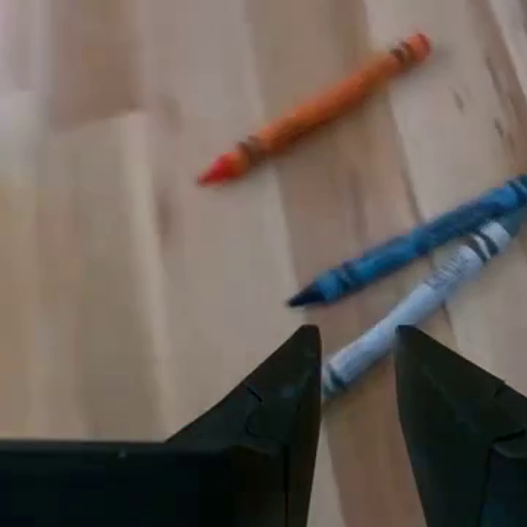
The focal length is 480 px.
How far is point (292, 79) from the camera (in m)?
0.169
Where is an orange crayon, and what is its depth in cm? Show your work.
Pixel: (315, 109)
Opposite edges: (200, 185), (430, 42)
Apparent size = √((430 − 200)² + (185 − 42)²) = 271 px
Actual size ≈ 9.5 cm
Distance = focal length × actual size ÷ apparent size = 480 × 9.5 ÷ 271 = 16.8 cm
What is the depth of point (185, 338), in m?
0.151
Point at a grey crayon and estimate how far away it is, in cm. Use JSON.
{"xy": [412, 306], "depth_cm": 14.5}
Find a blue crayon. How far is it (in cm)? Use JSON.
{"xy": [425, 233], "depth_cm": 14.9}
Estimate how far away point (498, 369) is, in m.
0.139
